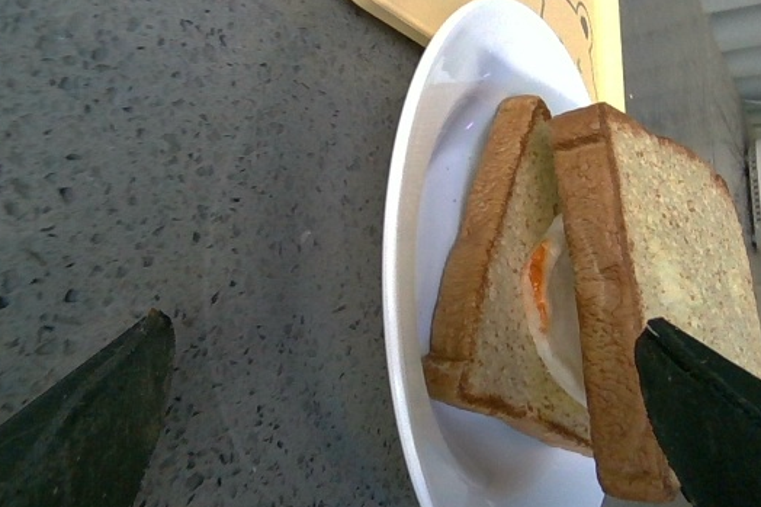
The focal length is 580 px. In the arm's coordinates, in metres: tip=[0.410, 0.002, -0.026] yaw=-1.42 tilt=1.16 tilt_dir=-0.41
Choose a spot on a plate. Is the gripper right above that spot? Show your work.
Plate: at (497, 490)
Spot straight below the gripper: (227, 350)
Gap right in the image ≈ 0.109 m
Gap up in the image ≈ -0.034 m
Image right, in the arm's axes = (cos(yaw), sin(yaw)) = (cos(-1.42), sin(-1.42)) = (0.150, -0.989)
Image up, in the arm's axes = (-sin(yaw), cos(yaw)) = (0.989, 0.150)
Move = gap right × image right + gap up × image up = 0.109 × (0.150, -0.989) + (-0.034) × (0.989, 0.150) = (-0.017, -0.113) m
Goal = tip + move = (0.410, 0.002) + (-0.017, -0.113) = (0.393, -0.111) m
Length of the move = √((-0.017)² + (-0.113)²) = 0.114 m
Lined up (within 0.02 m)? 0.114 ≥ 0.02, so no
